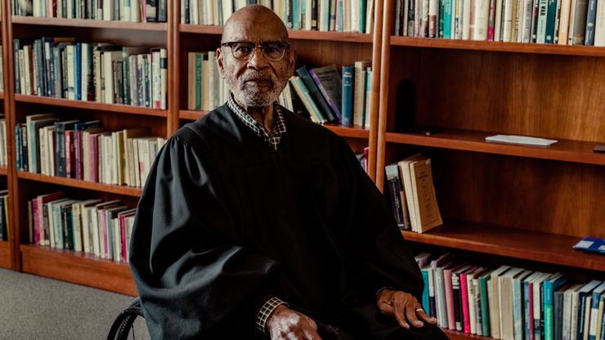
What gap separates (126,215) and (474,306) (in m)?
1.74

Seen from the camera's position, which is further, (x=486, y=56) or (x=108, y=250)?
(x=108, y=250)

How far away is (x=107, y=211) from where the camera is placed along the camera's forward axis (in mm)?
4129

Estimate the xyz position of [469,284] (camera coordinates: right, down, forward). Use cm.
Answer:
(65, 44, 328)

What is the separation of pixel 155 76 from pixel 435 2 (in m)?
1.37

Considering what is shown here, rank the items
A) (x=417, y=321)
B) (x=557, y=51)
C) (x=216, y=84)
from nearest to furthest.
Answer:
(x=417, y=321)
(x=557, y=51)
(x=216, y=84)

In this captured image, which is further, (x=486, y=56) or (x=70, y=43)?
(x=70, y=43)

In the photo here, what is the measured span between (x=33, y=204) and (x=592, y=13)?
2854mm

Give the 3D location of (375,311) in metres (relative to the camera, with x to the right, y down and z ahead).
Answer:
(0.19, 0.38, 2.25)

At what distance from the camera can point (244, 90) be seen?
7.68 feet

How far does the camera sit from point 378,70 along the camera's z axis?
330cm

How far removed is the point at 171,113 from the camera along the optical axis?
380 cm

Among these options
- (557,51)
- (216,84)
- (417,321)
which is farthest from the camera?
(216,84)

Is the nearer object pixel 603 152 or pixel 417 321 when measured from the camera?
pixel 417 321

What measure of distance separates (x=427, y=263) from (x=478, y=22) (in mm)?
999

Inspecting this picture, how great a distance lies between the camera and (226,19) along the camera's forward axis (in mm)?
3592

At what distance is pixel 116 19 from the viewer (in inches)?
154

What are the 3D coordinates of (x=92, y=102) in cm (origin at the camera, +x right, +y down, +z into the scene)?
(-99, -32, 401)

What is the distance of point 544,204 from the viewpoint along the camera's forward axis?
338 cm

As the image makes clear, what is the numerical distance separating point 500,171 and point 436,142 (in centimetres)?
38

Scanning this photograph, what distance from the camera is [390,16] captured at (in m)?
3.24

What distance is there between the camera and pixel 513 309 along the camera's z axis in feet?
10.5

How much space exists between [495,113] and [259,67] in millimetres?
1407
